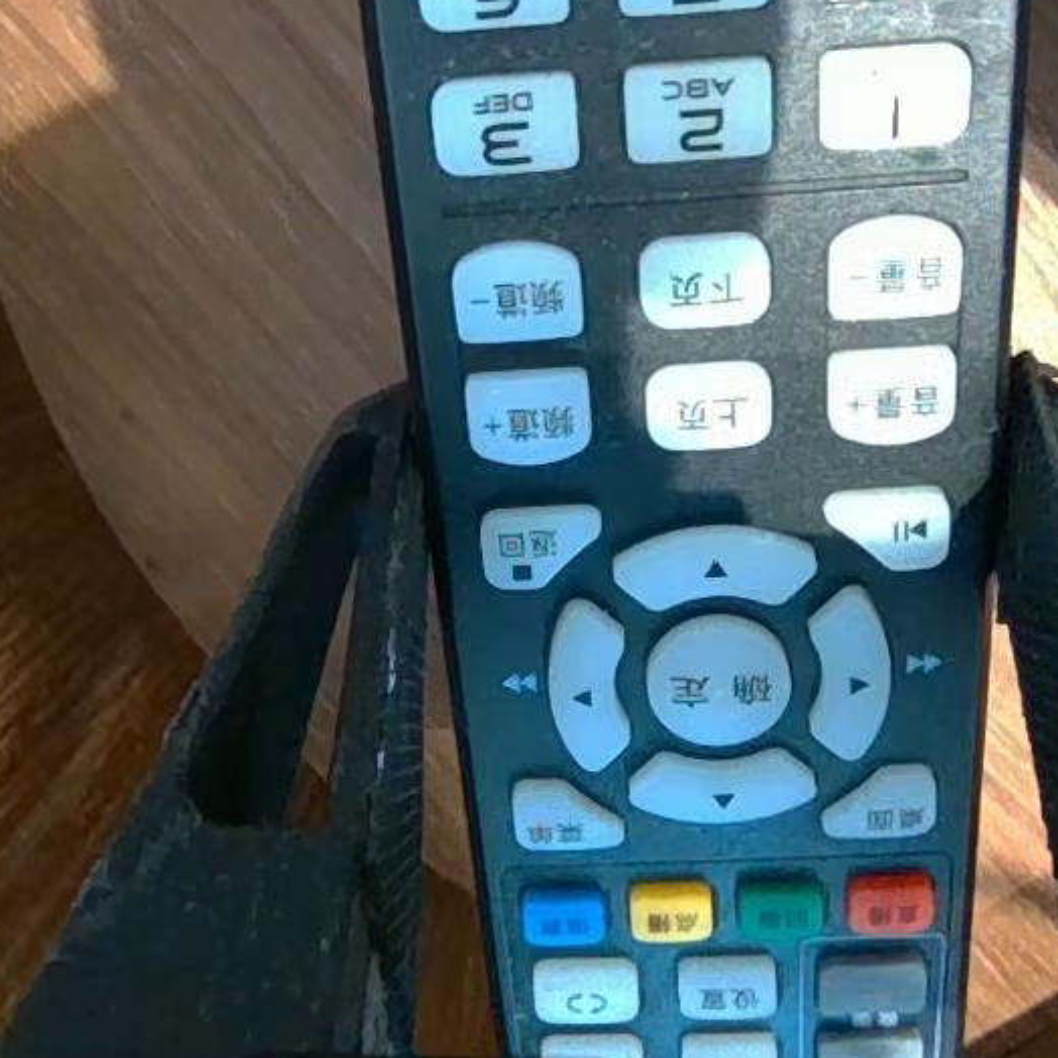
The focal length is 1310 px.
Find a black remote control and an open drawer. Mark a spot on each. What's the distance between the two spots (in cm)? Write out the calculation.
Black remote control: at (705, 103), depth: about 8.7 cm
Open drawer: at (152, 225), depth: about 18.8 cm
Difference in the image plane: about 6.8 cm
Depth difference = 18.8 - 8.7 = 10.1 cm
Distance = sqrt(difference in the image plane^2 + depth difference^2) = sqrt(6.8^2 + 10.1^2) = 12.2 cm
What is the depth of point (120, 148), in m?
0.185
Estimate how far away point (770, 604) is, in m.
0.099
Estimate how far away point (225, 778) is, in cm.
7.4
